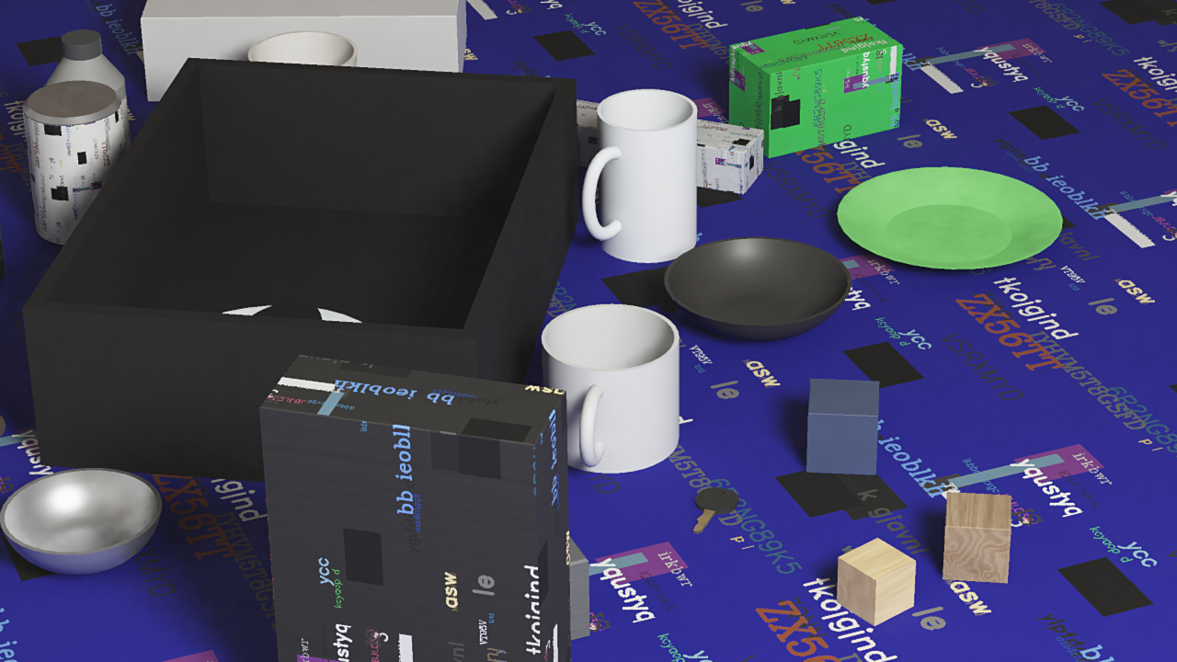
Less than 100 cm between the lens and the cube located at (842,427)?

no

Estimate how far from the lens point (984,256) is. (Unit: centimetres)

225

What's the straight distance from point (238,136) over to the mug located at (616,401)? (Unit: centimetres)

49

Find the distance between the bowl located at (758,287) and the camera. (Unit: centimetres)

221

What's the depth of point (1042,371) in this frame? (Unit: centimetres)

211

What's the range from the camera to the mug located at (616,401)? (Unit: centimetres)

197

